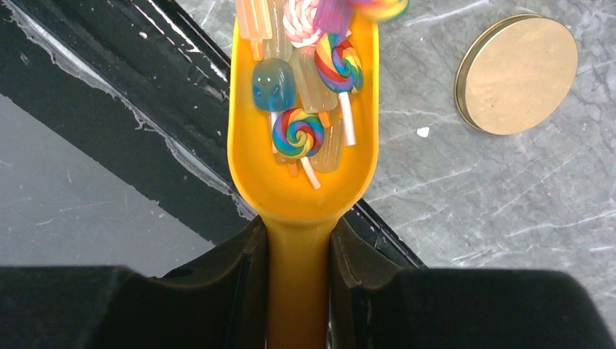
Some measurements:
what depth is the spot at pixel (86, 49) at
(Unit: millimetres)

200 mm

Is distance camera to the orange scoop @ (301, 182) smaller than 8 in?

yes

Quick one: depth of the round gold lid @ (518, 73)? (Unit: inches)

8.7 in

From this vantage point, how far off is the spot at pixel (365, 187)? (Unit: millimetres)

118 mm

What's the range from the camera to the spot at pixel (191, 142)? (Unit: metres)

0.235 m

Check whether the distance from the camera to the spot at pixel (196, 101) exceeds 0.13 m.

yes

